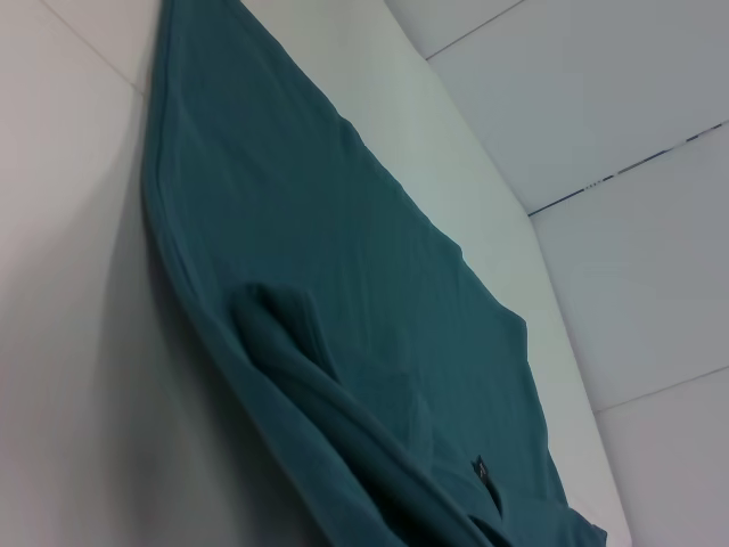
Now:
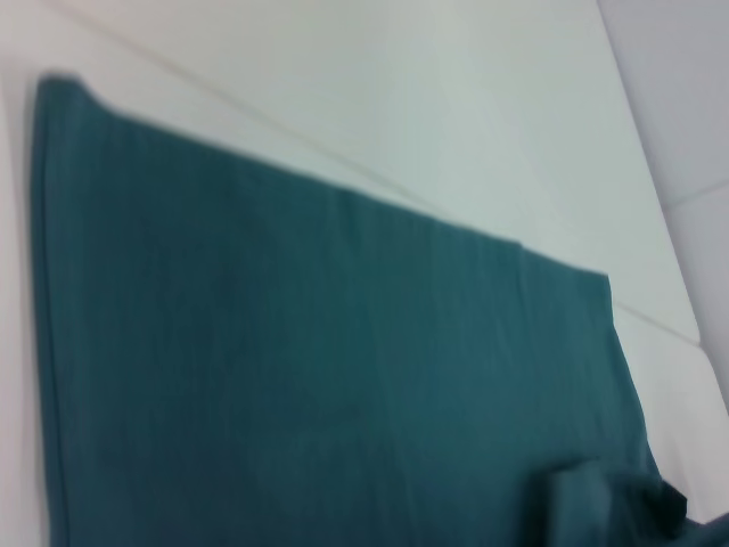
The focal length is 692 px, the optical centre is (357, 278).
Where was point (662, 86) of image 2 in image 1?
[591, 301]
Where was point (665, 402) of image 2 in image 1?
out of view
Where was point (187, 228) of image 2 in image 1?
[226, 298]
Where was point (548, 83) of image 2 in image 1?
[502, 275]
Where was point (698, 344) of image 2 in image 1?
out of view
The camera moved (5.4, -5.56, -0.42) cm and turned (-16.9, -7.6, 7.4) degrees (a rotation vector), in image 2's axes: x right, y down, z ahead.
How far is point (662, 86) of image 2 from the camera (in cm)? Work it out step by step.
Match in image 1: (591, 301)
Lens distortion: small
Without the rotation = (591, 301) rotated by (16.9, 7.6, -7.4) degrees = (699, 47)
Disparity in y = 47 - 86 = -39 px
Pixels from centre = 47 - 278 = -231 px
Depth = (focal length * move down - pixels from centre * move ahead) / disparity = (692 * (-5.56) - (-231) * (-0.42)) / (-39) = (-3847.52 - 97.02) / (-39) = -3944.54 / (-39) = 101.1 cm
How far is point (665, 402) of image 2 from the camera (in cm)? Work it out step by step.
Match in image 1: out of view, so can't triangulate
Depth by eye ≈ 68.9 cm
